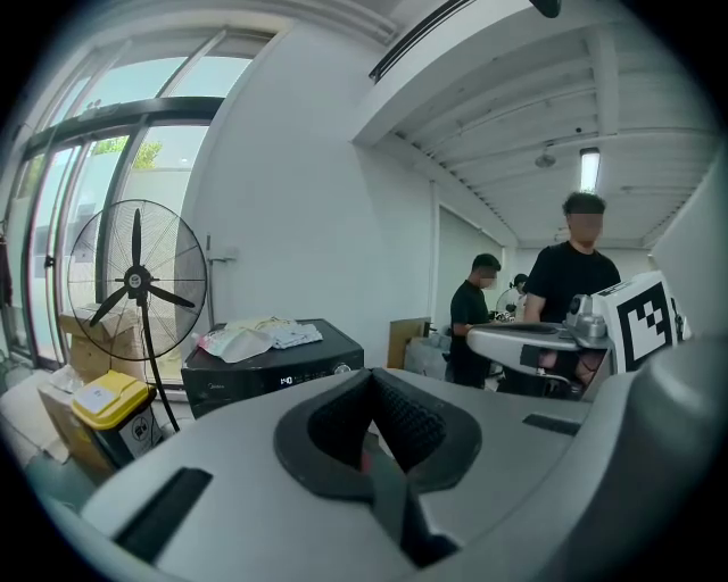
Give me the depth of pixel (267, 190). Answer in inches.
Pixel (267, 190) sits about 38.1 inches away.

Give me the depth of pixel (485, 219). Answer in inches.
Pixel (485, 219) sits about 112.1 inches away.

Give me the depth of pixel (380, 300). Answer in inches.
Pixel (380, 300) sits about 62.0 inches away.

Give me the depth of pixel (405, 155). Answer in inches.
Pixel (405, 155) sits about 59.2 inches away.

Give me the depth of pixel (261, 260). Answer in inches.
Pixel (261, 260) sits about 39.6 inches away.

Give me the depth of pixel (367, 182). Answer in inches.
Pixel (367, 182) sits about 54.5 inches away.

